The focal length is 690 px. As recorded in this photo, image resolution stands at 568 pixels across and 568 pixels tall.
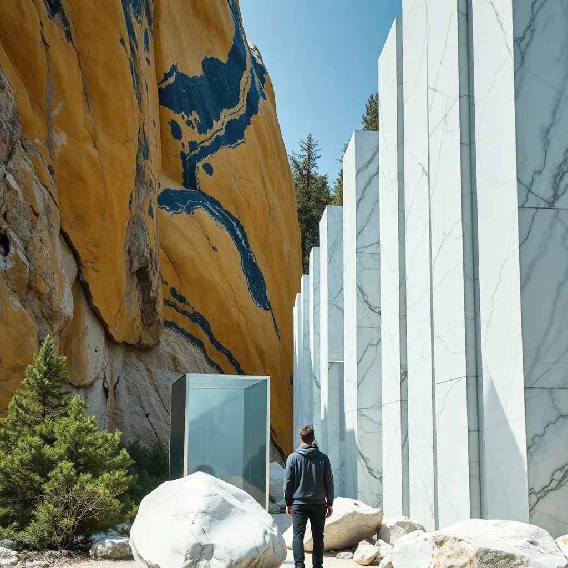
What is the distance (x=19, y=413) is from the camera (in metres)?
9.87

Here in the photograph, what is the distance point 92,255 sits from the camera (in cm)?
1523

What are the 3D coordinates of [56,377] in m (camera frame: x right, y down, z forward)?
(-3.32, 1.36, 10.12)

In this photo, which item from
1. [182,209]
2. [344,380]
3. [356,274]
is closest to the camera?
[356,274]

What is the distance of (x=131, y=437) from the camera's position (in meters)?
19.5

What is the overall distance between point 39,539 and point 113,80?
10.8 m

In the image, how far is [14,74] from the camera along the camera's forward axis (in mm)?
13055

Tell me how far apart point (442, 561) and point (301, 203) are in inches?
1513

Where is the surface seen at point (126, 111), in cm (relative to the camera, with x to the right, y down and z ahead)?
(-375, -412, 1656)

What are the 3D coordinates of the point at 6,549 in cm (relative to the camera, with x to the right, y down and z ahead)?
(-338, 323, 845)

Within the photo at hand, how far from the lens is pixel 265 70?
110ft

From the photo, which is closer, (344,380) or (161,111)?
(344,380)

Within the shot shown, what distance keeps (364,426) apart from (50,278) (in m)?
6.43

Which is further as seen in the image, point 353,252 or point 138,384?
point 138,384

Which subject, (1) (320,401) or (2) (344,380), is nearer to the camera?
(2) (344,380)

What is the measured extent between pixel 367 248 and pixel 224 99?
15.8 m

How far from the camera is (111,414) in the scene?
1812cm

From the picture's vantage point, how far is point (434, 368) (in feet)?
28.9

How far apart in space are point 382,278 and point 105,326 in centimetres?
792

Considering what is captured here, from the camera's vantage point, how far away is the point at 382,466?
12547mm

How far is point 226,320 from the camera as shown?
24.1 meters

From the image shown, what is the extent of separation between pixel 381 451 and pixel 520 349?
21.6ft

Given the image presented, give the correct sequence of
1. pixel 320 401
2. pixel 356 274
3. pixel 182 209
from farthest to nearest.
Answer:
pixel 182 209 → pixel 320 401 → pixel 356 274
